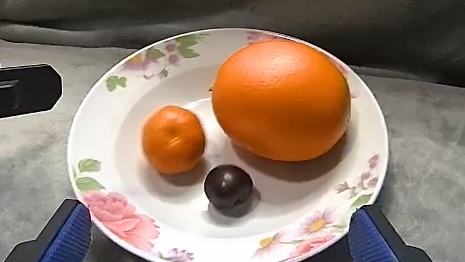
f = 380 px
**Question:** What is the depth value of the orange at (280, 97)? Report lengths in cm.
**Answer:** It's roughly 18.2 cm from the lens.

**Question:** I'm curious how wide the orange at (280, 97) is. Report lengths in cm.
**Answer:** Somewhere near 7.3 cm.

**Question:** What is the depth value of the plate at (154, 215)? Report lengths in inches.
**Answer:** About 7.2 in.

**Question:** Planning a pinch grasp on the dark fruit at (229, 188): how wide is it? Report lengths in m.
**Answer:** Somewhere near 0.025 m.

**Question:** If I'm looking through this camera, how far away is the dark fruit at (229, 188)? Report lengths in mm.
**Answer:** It's about 188 mm away.

